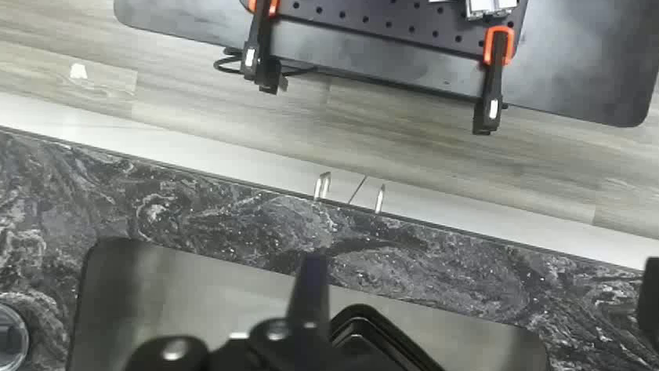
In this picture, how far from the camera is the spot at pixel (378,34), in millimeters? About 623 millimeters
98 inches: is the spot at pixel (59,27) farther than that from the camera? Nope
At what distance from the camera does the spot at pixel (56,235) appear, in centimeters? About 65.1 centimeters
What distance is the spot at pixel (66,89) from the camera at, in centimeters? About 151.3 centimeters
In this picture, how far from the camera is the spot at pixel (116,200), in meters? About 0.634 meters
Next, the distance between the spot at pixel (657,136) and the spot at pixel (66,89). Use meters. About 1.439 meters
